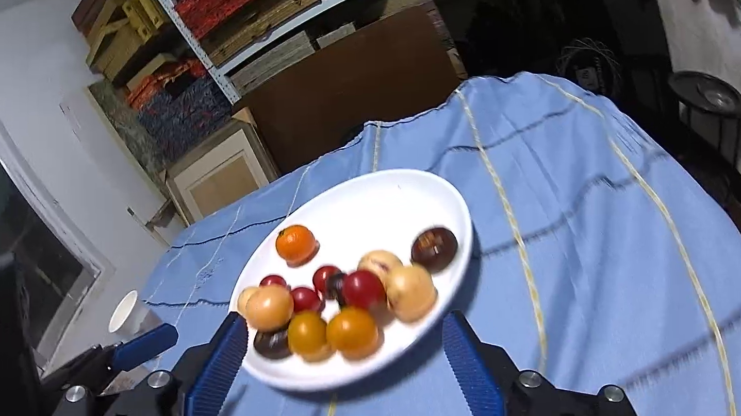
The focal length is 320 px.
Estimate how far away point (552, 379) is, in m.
0.134
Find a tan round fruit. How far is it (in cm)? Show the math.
Location: (411, 292)
Edges: (388, 301), (432, 283)
Size in pixels = √((432 − 388)² + (301 − 283)²) = 48 px
Physical size ≈ 3.3 cm
Distance = focal length × physical size ÷ size in pixels = 320 × 3.3 ÷ 48 = 22.0 cm
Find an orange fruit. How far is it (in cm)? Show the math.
Location: (297, 245)
Edges: (285, 228), (307, 261)
Size in pixels = √((307 − 285)² + (261 − 228)²) = 40 px
Physical size ≈ 4.4 cm
Distance = focal length × physical size ÷ size in pixels = 320 × 4.4 ÷ 40 = 35.2 cm
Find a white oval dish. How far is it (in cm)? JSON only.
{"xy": [377, 210], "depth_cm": 35.4}
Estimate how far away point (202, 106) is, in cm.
133.2
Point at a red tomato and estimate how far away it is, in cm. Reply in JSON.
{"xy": [306, 299], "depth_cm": 27.7}
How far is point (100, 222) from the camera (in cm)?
116.3
